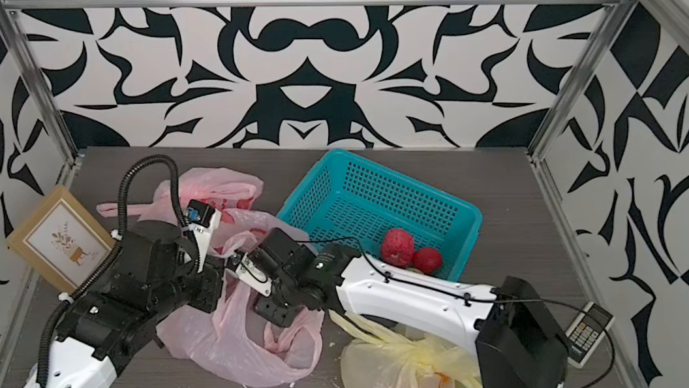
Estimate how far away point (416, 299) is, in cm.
55.1
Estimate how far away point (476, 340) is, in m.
0.480
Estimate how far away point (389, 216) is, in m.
1.096
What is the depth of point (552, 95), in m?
1.154
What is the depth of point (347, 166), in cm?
109.1
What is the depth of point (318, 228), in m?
1.079
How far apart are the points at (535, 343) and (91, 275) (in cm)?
49.4
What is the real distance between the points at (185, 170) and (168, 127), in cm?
25.4
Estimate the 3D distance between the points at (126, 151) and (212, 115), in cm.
24.9
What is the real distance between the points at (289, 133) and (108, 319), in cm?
79.7
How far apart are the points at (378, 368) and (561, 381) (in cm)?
28.7
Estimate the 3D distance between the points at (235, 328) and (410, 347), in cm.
28.1
